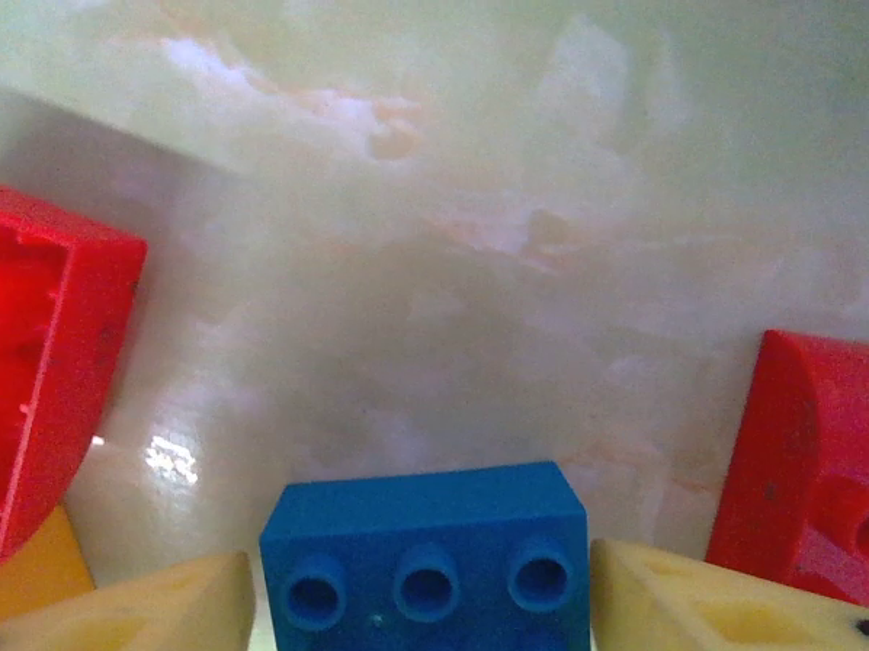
[request] Determine whether the red brick @ (12,394) lies to the left or right of the gripper fingers in image coordinates.
[reply] left
[request] Relative to the red brick @ (12,394), which way is the blue brick @ (426,589) in the photo: right or left?
[reply] right
[request] On the screen, to get to the blue brick @ (426,589), which vertical direction does the red brick @ (12,394) need to take?
[reply] down
